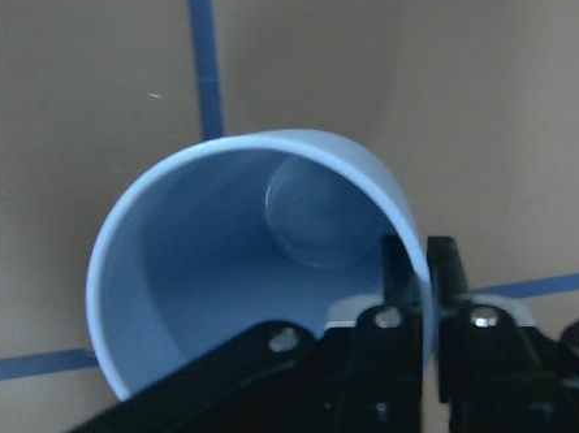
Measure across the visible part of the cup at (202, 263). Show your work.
Actual size ≈ 7.8 cm
Edge pixels: (87, 279), (416, 236)
Size in pixels = sqrt((416 - 87)^2 + (279 - 236)^2) = 332 px
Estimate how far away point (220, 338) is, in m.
0.180
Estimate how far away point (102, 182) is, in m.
0.268
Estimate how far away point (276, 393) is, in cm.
10.2
